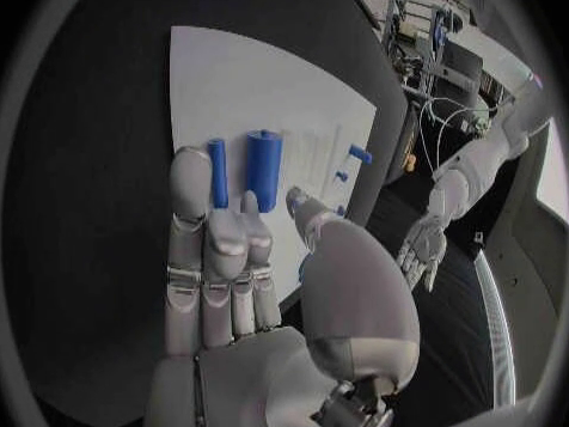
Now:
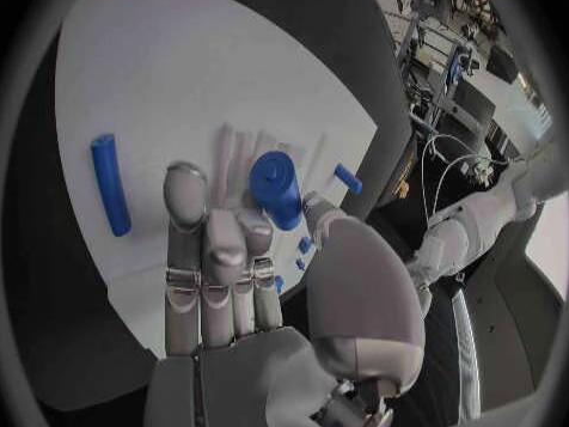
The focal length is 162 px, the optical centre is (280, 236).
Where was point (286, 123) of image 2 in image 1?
[315, 119]
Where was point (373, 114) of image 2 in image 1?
[371, 98]
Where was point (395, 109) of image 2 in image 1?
[389, 89]
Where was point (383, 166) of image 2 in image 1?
[386, 141]
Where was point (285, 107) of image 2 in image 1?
[313, 107]
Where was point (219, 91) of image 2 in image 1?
[277, 102]
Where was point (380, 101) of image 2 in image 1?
[376, 86]
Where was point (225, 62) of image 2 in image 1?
[279, 83]
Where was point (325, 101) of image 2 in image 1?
[337, 98]
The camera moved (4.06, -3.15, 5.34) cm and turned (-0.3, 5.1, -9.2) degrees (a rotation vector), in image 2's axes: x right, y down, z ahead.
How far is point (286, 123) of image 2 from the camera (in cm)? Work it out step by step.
Match in image 1: (315, 119)
Lens distortion: too large to triangulate
Depth by eye ≈ 13.0 cm
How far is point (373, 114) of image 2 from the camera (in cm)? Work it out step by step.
Match in image 1: (371, 98)
Lens distortion: too large to triangulate
Depth by eye ≈ 21.5 cm
